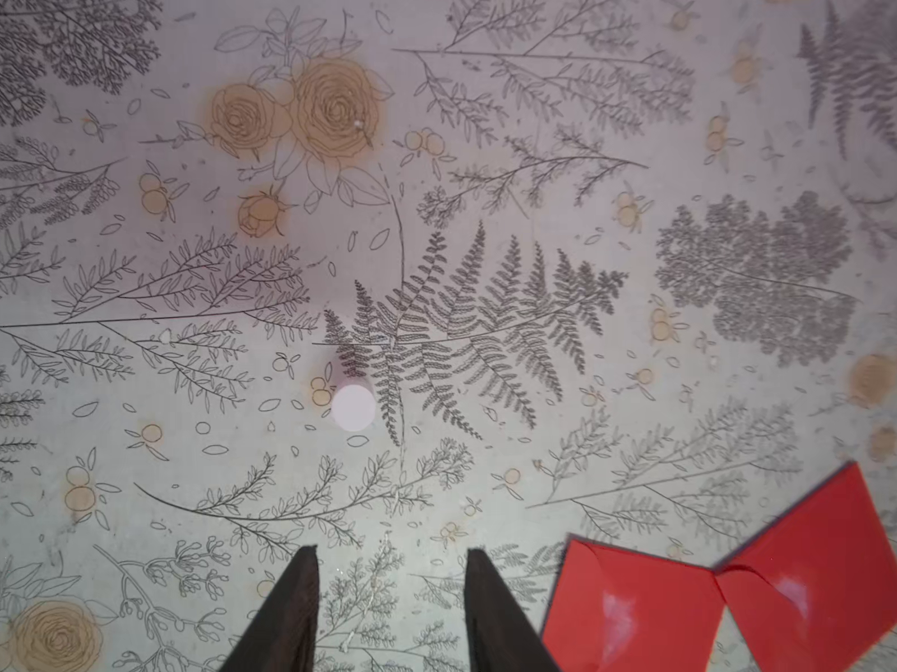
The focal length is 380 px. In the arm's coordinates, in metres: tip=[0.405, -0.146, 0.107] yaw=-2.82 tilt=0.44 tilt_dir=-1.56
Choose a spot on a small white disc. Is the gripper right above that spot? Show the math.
Small white disc: at (354, 407)
Going straight down, the gripper lands at: (376, 449)
Gap right in the image ≈ -0.011 m
Gap up in the image ≈ 0.024 m
Image right, in the arm's axes = (cos(yaw), sin(yaw)) = (cos(-2.82), sin(-2.82)) = (-0.949, -0.316)
Image up, in the arm's axes = (-sin(yaw), cos(yaw)) = (0.316, -0.949)
Move = gap right · image right + gap up · image up = -0.011 · (-0.949, -0.316) + 0.024 · (0.316, -0.949) = (0.018, -0.019) m
Target = tip + move = (0.405, -0.146) + (0.018, -0.019) = (0.423, -0.165) m
Distance to move = √(0.018² + (-0.019)²) = 0.026 m
Lined up (within 0.02 m)? 0.026 ≥ 0.02, so no
